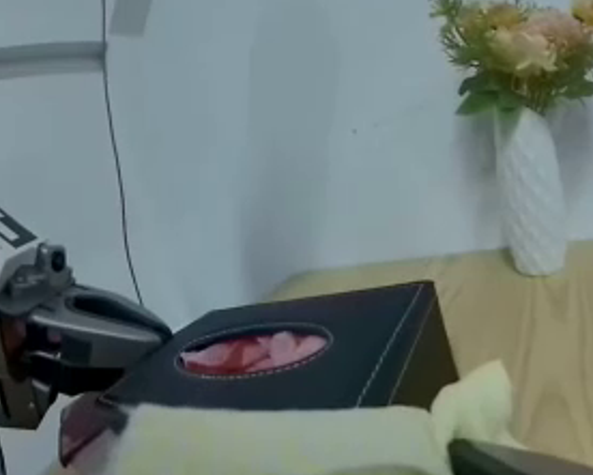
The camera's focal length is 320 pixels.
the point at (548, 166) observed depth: 25.7 cm
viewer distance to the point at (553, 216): 26.4 cm
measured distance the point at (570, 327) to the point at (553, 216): 13.1 cm
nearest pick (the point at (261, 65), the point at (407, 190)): the point at (407, 190)
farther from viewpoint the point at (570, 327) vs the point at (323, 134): the point at (323, 134)
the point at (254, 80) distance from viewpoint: 66.6 cm
